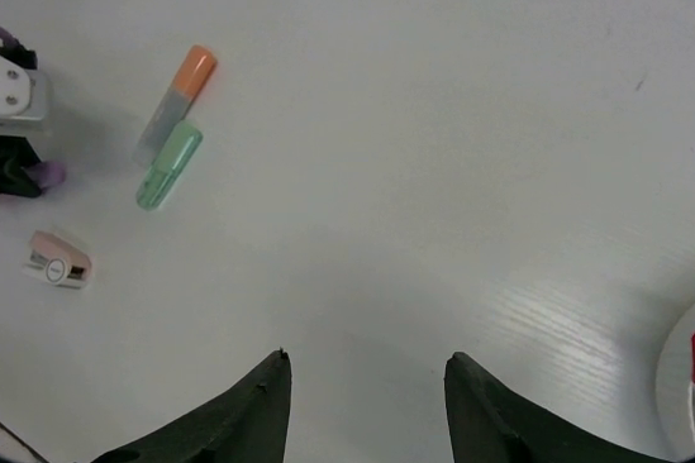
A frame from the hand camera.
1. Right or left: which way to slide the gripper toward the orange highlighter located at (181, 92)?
left
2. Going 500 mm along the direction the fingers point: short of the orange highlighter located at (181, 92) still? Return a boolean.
false
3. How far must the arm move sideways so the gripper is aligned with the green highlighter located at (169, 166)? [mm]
176 mm to the left
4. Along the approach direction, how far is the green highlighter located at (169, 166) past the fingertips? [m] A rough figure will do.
0.29 m
